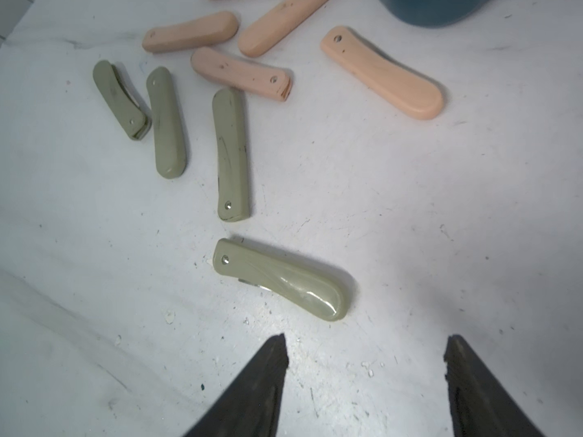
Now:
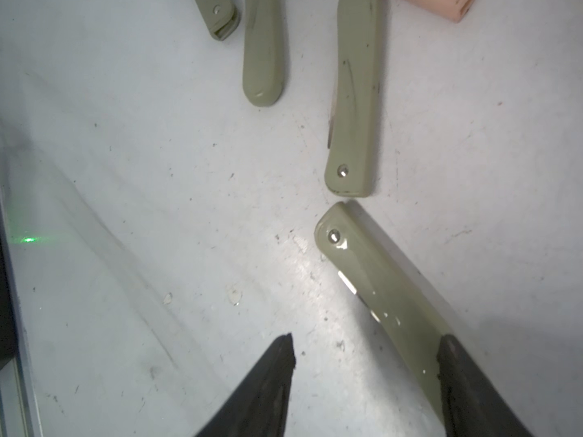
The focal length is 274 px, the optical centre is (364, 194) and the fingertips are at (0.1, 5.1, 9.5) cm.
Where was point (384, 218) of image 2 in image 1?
[260, 228]
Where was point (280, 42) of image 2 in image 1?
[180, 133]
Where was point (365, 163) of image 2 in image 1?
[241, 196]
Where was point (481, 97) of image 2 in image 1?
[303, 141]
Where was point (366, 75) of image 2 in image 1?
[234, 143]
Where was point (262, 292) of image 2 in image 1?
[189, 306]
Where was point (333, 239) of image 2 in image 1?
[225, 261]
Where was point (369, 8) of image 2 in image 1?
[229, 103]
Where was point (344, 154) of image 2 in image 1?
[227, 194]
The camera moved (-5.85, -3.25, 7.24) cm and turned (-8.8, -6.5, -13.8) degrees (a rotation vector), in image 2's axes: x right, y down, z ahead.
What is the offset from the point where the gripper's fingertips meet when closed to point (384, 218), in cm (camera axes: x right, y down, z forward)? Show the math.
Match in image 1: (260, 228)
Lens distortion: small
Corrected for the turn = (260, 228) rotated by (8.8, 6.5, 13.8) degrees = (294, 164)
Parallax in x = 294 - 384 = -90 px
Pixels from centre = 294 - 364 = -70 px
Depth = (focal length * move right - pixels from centre * move ahead) / parallax = (274 * (-5.85) - (-70) * 7.24) / (-90) = (-1602.9 - (-506.8)) / (-90) = -1096.1 / (-90) = 12.2 cm
Right of the camera = (x - centre x) * depth / focal length = (384 - 364) * 12.2 / 274 = 0.9 cm
Down from the camera = (y - centre y) * depth / focal length = (218 - 194) * 12.2 / 274 = 1.1 cm
From the fingertips = (right, down, depth) - fingertips = (0.9, 1.1, 12.2) - (0.1, 5.1, 9.5) = (0.8, -4.0, 2.7) cm
Is that point where the fingertips would close? no
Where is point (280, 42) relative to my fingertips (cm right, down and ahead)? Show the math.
Match in image 1: (180, 133)
Lens distortion: small
Corrected for the turn = (180, 133) rotated by (8.8, 6.5, 13.8) degrees = (237, 54)
Parallax in x = 237 - 280 = -43 px
Pixels from centre = 237 - 364 = -127 px
Depth = (focal length * move right - pixels from centre * move ahead) / parallax = (274 * (-5.85) - (-127) * 7.24) / (-43) = (-1602.9 - (-919.48)) / (-43) = -683.42 / (-43) = 15.9 cm
Right of the camera ~ -4.9 cm
Down from the camera ~ -8.3 cm
From the fingertips = (right, down, depth) - fingertips = (-4.9, -8.3, 15.9) - (0.1, 5.1, 9.5) = (-5.0, -13.4, 6.4) cm
Is that point where the fingertips would close? no
